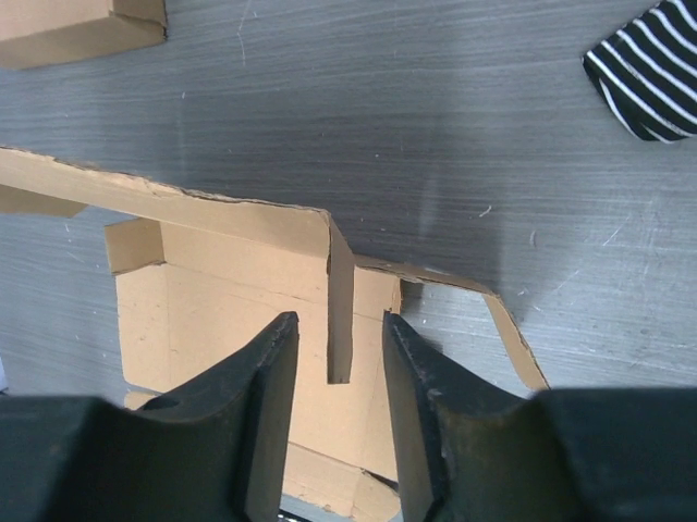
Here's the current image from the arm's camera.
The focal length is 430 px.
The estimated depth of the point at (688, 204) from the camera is 28.6 centimeters.
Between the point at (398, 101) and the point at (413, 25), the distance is 5.6 centimeters.
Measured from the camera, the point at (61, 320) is 62.5 centimeters away.
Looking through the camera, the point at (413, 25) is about 32.7 centimeters away.
